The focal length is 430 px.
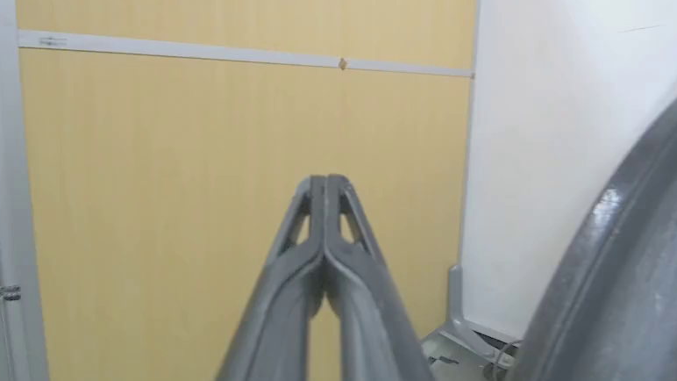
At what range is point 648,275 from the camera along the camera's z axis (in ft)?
0.519

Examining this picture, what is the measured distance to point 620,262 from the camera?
16.2 cm

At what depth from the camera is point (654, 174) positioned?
0.169 metres

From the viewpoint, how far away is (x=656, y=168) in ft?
0.555

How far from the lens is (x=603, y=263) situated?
15.9 cm

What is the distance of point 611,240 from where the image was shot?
0.522 ft

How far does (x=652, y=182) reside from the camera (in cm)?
16.8

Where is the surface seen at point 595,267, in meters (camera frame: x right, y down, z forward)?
(0.093, 0.028, 0.157)

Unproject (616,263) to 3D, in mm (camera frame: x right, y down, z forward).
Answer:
(104, 28, 161)

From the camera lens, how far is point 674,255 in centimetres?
15.9

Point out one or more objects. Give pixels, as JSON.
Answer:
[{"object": "wood-panel wall", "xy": [170, 138]}]
